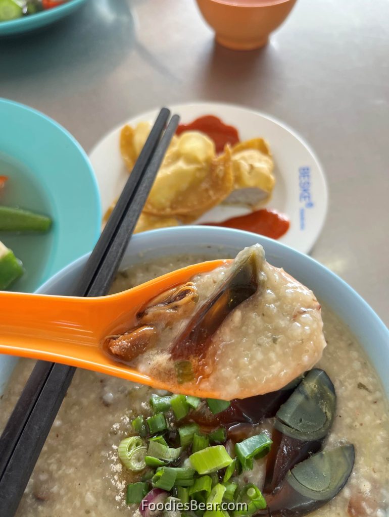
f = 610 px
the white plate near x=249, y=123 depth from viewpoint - 16 inches
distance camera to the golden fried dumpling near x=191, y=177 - 15 inches
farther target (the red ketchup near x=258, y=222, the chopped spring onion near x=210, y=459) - The red ketchup
